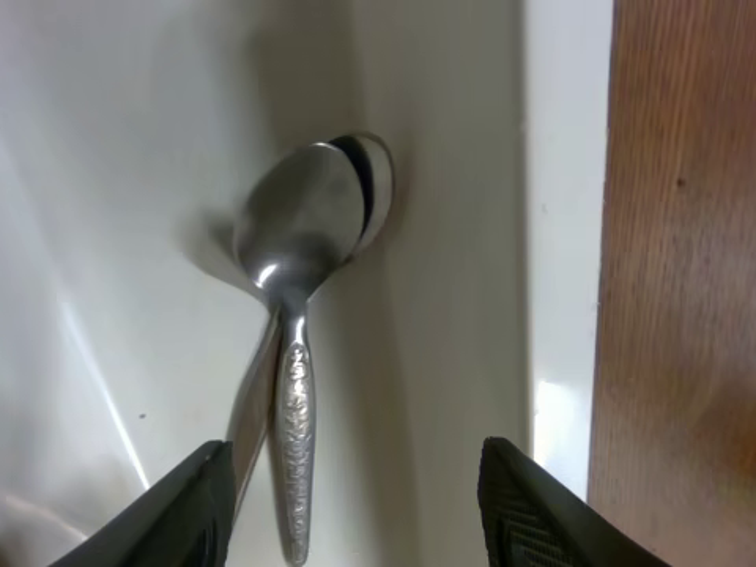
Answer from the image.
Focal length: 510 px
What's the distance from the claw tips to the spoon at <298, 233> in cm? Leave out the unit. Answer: 4.9
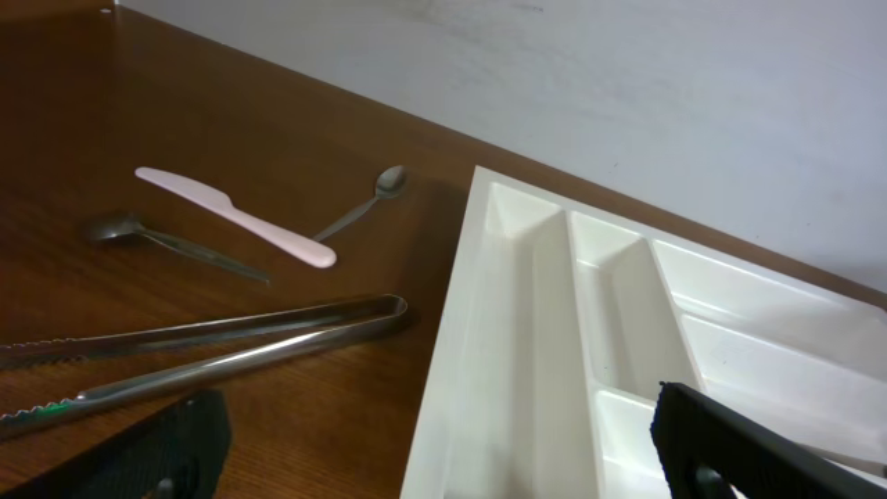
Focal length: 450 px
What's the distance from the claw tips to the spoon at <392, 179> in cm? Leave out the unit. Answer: 38.7
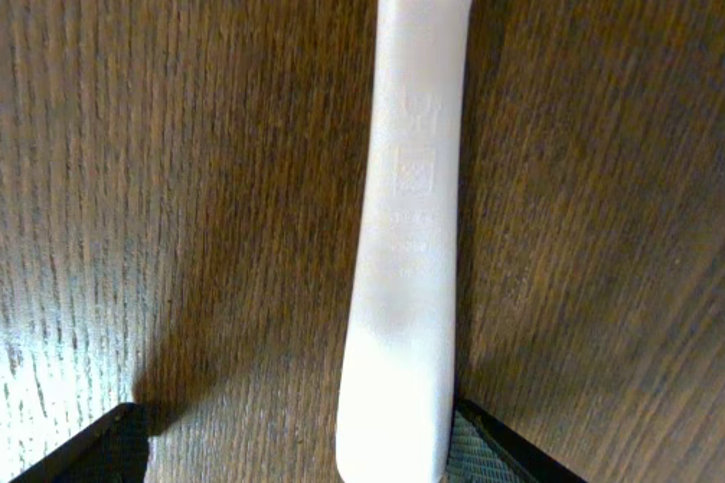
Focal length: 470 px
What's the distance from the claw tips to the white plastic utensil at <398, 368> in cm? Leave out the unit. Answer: 2.6
